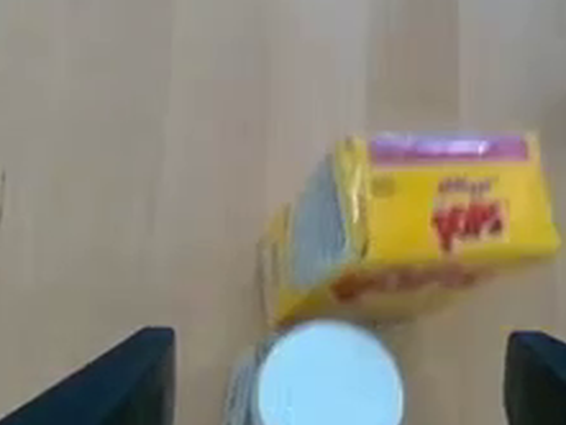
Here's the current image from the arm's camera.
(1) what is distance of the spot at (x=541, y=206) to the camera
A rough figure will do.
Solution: 262 mm
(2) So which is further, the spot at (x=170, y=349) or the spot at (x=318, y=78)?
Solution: The spot at (x=318, y=78)
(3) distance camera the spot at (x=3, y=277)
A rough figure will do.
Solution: 344 mm
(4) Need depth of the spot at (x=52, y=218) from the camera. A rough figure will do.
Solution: 355 mm
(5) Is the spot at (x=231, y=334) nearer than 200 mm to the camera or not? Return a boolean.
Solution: False
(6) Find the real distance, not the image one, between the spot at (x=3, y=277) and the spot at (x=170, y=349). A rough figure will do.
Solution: 265 mm
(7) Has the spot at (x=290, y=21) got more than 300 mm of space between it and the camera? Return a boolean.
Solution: True
